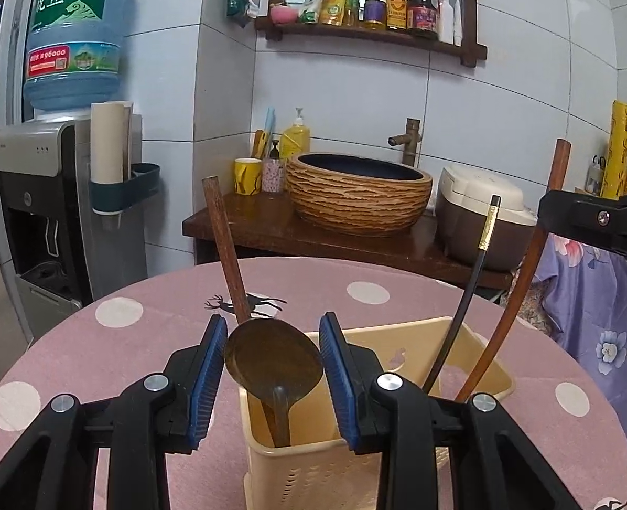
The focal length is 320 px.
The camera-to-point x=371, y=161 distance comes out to 0.957 m.
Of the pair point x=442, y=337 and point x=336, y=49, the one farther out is point x=336, y=49.
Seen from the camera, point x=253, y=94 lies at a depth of 0.999 m.
